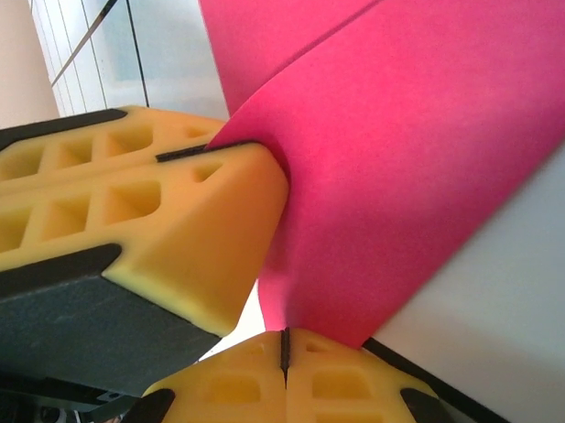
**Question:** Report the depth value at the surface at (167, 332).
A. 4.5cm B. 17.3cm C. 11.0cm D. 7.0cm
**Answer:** D. 7.0cm

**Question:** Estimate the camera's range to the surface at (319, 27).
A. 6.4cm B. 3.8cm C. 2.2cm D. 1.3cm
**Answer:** A. 6.4cm

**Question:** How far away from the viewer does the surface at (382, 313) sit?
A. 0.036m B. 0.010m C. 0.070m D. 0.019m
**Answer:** C. 0.070m

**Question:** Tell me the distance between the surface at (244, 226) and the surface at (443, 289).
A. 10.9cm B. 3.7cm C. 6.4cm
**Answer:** B. 3.7cm

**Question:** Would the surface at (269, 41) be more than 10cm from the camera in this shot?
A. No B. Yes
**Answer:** A. No

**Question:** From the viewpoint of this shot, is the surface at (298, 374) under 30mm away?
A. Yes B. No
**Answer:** B. No

